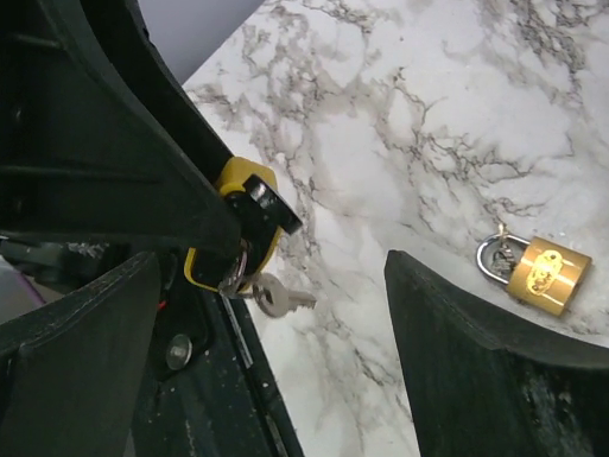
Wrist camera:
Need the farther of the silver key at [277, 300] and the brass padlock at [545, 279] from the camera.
the brass padlock
